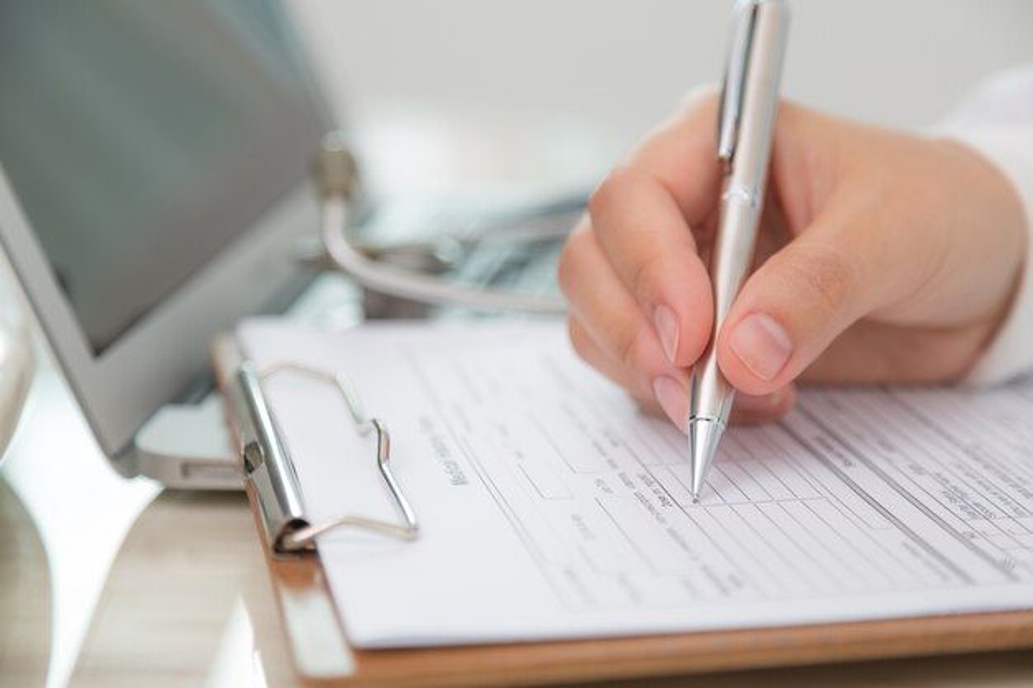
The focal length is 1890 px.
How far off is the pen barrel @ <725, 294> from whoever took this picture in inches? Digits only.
16.1

